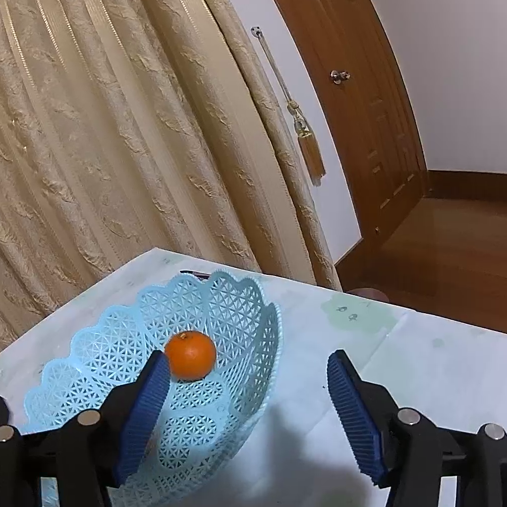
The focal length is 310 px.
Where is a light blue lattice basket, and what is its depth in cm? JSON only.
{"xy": [208, 417], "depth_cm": 18.8}
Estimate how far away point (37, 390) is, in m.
0.20
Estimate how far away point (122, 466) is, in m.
0.07
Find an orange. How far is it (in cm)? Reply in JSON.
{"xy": [188, 351], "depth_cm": 21.6}
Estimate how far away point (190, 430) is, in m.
0.18
